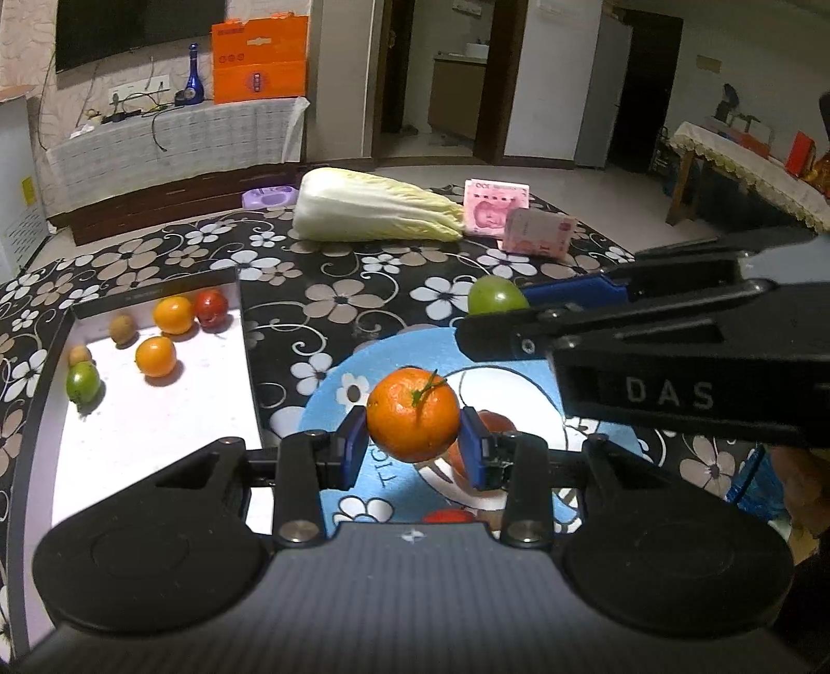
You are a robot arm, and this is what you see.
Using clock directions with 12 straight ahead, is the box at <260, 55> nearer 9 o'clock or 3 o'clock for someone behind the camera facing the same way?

9 o'clock

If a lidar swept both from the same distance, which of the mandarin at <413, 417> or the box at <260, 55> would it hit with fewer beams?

the mandarin

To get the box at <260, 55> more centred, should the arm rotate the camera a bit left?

yes

